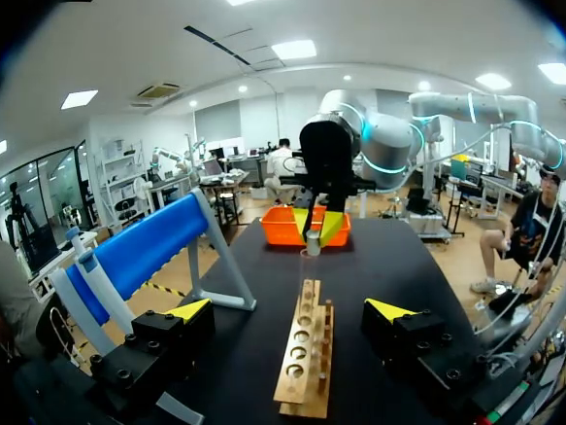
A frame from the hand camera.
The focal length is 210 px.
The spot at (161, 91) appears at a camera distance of 3.09 metres.
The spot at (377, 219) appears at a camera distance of 0.84 metres.
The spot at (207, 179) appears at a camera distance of 2.09 metres.
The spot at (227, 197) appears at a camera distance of 2.91 metres.
